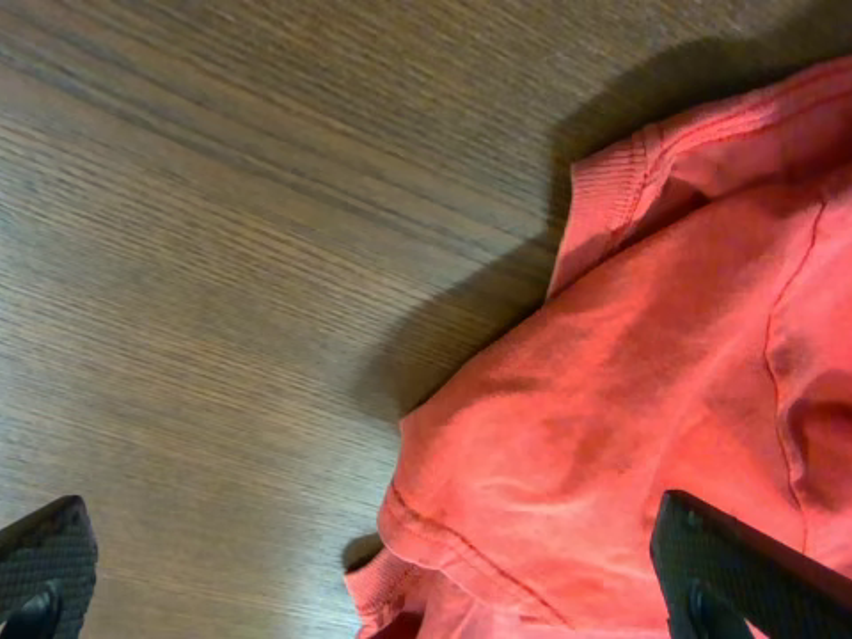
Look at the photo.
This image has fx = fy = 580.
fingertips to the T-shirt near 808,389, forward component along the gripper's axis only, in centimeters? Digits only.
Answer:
9.0
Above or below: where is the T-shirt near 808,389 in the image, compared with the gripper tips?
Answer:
above
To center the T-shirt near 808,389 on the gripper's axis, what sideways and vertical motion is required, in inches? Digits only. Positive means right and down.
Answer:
(+5.7, +1.2)
